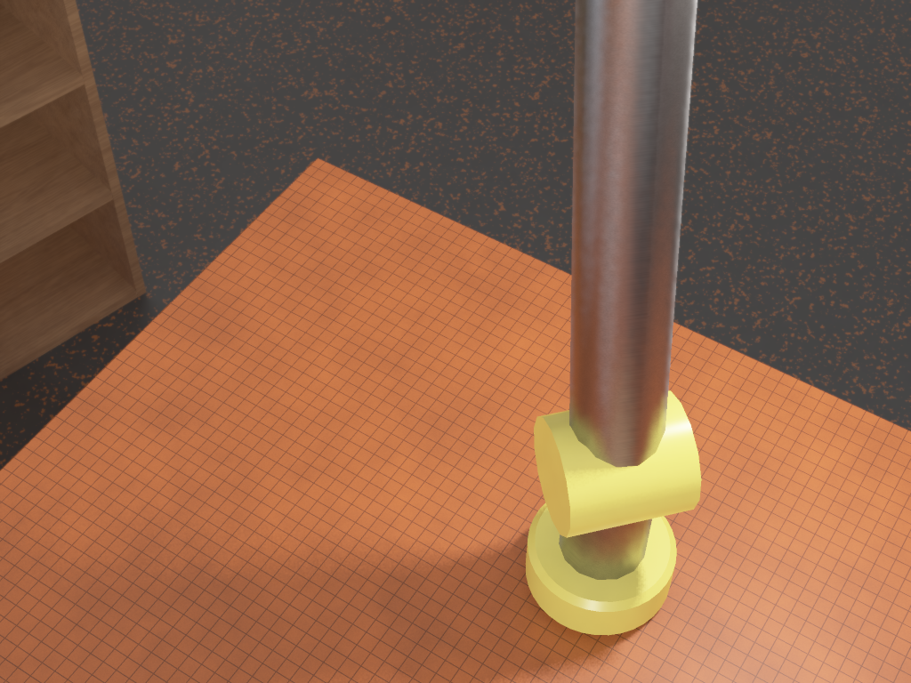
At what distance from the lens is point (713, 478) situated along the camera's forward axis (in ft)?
2.910

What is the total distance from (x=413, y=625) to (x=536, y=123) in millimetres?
1427

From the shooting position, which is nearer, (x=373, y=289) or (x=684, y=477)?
(x=684, y=477)

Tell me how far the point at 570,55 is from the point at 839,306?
2.030 feet

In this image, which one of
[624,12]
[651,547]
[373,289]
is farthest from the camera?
[373,289]

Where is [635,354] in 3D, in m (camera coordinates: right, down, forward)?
(0.085, 0.006, 0.675)

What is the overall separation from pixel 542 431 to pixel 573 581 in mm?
102

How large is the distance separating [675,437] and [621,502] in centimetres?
4.3

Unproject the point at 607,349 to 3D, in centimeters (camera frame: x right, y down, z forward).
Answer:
(7.1, 0.4, 67.5)

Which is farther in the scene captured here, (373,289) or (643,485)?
(373,289)

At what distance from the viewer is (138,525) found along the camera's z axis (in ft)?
2.832

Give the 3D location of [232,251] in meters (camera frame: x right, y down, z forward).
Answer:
(-0.157, -0.064, 1.007)

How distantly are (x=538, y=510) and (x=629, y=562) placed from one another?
93mm

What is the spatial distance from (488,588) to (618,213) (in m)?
0.297

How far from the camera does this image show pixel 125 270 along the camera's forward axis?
190.3 cm

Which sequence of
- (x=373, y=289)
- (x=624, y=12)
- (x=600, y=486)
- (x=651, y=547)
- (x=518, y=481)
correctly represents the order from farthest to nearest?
1. (x=373, y=289)
2. (x=518, y=481)
3. (x=651, y=547)
4. (x=600, y=486)
5. (x=624, y=12)

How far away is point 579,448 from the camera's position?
72.3 centimetres

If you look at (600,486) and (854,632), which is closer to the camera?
(600,486)

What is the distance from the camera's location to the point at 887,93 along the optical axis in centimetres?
220.0

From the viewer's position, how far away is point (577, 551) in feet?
2.592

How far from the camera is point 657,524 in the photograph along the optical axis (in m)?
0.825

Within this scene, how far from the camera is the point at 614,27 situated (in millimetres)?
567

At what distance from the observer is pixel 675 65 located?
58.2 cm
